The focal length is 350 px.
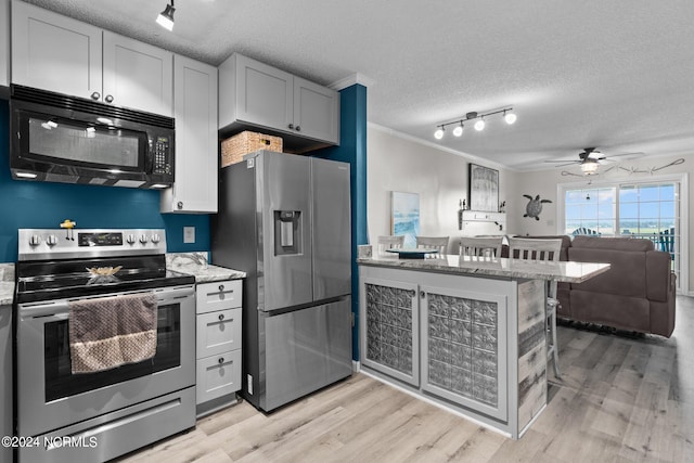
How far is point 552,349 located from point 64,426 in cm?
320

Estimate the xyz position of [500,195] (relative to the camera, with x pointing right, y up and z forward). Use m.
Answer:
(3.14, 0.73, 7.25)

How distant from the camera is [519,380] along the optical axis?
6.68 ft

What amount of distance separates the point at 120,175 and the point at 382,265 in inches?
72.9

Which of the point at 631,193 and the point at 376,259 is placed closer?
the point at 376,259

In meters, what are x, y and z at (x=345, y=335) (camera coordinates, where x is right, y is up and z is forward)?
(-0.01, -0.82, 2.78)

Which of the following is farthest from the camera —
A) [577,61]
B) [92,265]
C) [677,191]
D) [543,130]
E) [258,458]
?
[677,191]

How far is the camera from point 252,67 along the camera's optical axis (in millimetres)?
2543

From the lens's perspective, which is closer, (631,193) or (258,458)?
(258,458)

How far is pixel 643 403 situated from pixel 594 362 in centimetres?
73

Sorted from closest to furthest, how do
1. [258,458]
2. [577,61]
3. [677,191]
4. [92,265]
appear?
1. [258,458]
2. [92,265]
3. [577,61]
4. [677,191]

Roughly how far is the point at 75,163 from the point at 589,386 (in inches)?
149

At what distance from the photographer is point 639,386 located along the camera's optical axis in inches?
104

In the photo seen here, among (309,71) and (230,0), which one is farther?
(309,71)

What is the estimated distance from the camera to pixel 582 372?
9.53 ft

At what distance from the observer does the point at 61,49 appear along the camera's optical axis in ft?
6.49

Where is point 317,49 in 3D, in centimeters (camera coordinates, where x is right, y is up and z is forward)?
(-21, 130, 253)

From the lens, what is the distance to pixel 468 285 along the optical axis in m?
2.20

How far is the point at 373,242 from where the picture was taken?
175 inches

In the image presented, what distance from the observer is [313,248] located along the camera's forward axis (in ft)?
8.42

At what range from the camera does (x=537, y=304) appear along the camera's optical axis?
2.26 metres

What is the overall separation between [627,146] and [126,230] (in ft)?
22.7

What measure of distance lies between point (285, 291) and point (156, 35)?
6.10 ft
